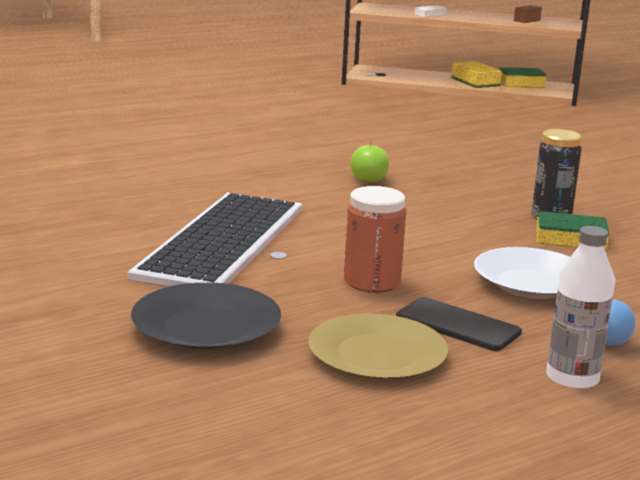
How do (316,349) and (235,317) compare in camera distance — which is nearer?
(316,349)

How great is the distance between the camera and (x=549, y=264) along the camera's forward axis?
5.017ft

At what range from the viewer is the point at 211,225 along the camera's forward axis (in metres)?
1.60

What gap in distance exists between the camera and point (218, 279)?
1.42 metres

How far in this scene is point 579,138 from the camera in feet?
5.51

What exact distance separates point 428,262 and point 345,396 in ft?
1.37

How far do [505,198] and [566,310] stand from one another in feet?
2.16

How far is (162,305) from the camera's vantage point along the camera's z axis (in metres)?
1.34

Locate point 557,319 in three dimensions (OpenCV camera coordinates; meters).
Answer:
(0.268, 0.090, 1.208)

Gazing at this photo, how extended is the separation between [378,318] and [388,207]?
0.503 ft

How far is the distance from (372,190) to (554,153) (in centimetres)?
38.8

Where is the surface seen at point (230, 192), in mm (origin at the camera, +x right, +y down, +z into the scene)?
(-150, -80, 1796)

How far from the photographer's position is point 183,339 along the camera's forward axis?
1.27 m

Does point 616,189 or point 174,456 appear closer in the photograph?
point 174,456

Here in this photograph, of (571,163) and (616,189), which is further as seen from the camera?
(616,189)

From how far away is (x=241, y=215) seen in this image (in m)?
1.65

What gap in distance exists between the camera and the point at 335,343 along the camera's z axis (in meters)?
1.28
